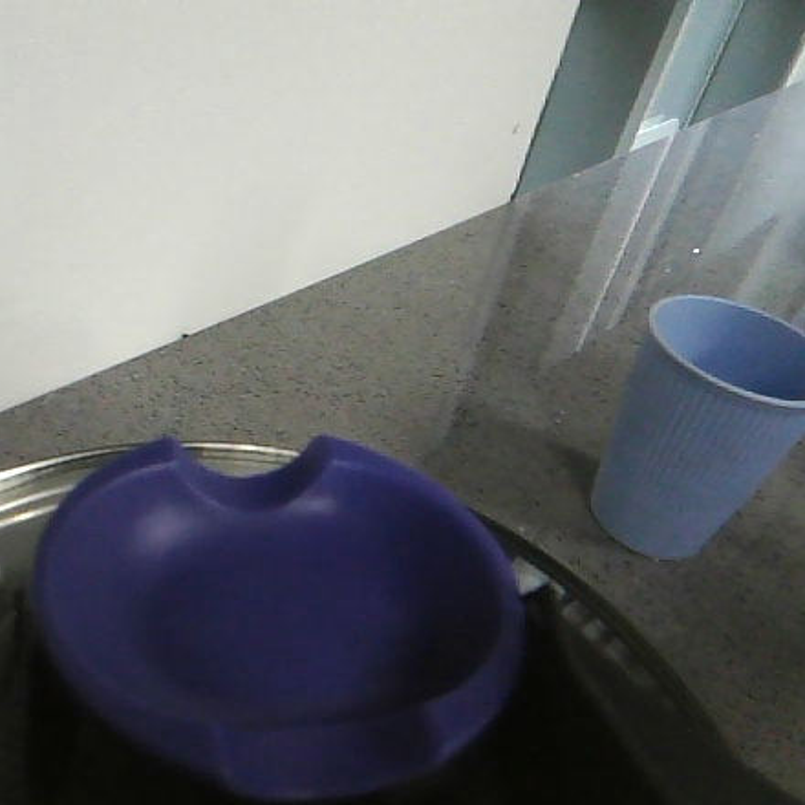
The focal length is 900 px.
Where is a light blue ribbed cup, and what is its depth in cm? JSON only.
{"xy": [721, 443], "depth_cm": 36.8}
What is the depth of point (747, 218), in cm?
77.4
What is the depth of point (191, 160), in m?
0.425
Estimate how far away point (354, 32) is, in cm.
46.3
